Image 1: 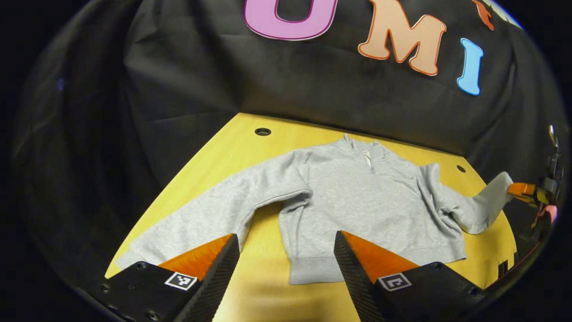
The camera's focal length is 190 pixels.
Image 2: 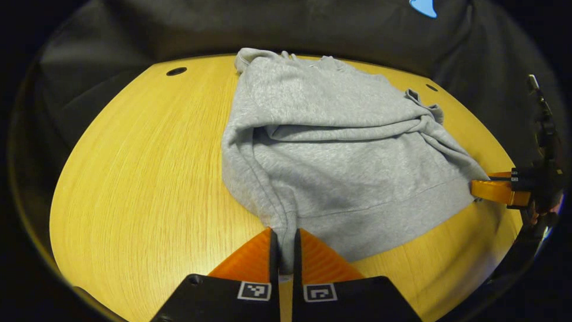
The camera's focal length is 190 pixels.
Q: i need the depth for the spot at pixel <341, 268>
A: roughly 8.5 centimetres
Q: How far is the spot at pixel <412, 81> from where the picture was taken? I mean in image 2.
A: roughly 45.2 centimetres
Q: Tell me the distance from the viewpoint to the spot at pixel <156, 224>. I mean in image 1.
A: roughly 27.5 centimetres
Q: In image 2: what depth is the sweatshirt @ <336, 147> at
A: roughly 20.5 centimetres
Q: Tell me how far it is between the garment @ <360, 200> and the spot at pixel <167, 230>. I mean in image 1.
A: roughly 40.3 centimetres
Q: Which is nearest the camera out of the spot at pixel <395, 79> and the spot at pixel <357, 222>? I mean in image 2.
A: the spot at pixel <357, 222>
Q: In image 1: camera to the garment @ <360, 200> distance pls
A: roughly 39.0 centimetres
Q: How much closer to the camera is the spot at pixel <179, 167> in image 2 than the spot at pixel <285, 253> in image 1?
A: 10.3 centimetres
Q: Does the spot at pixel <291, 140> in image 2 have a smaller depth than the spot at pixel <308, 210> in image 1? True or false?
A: true
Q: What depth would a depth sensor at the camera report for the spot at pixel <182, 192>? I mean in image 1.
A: roughly 36.9 centimetres
